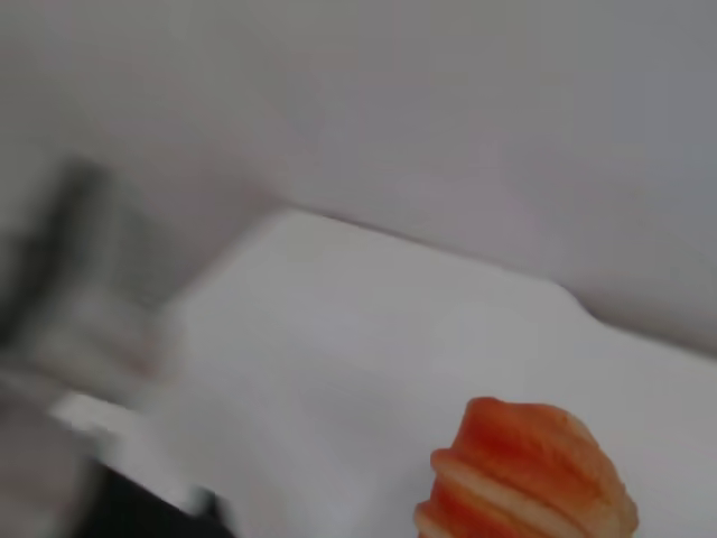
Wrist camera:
For point <500, 340> versus point <601, 433>, closer to the camera is point <601, 433>.
The distance between the lens and point <646, 415> is 42.2 cm.
The actual distance between point <646, 415> and point <601, 433> is close to 3.0 cm.
From where the picture was taken, point <239, 453> is about 54.6 cm away.
The picture puts point <652, 444> at a depth of 40.5 cm.
